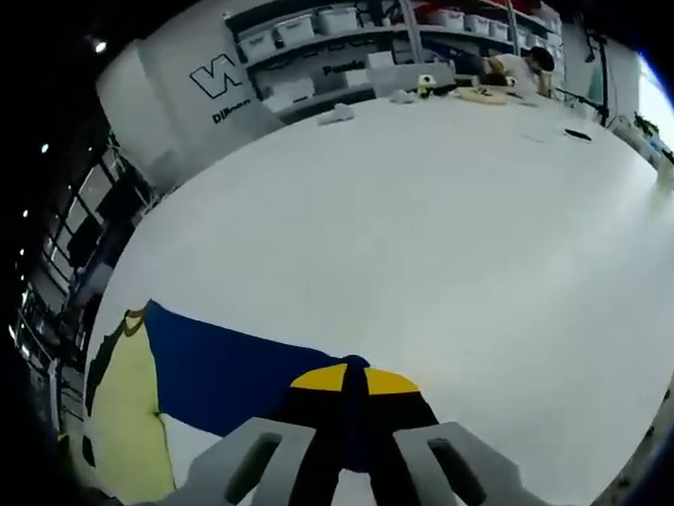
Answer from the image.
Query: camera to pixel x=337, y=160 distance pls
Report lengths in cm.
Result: Somewhere near 42.1cm.
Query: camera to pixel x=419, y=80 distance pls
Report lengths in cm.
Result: Somewhere near 65.7cm.
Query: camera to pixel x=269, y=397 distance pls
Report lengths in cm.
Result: Somewhere near 15.2cm.
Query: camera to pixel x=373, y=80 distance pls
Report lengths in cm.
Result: Somewhere near 77.2cm.
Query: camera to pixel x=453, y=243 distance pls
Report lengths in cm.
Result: Somewhere near 21.2cm.
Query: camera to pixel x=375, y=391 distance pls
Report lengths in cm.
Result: Somewhere near 7.9cm.
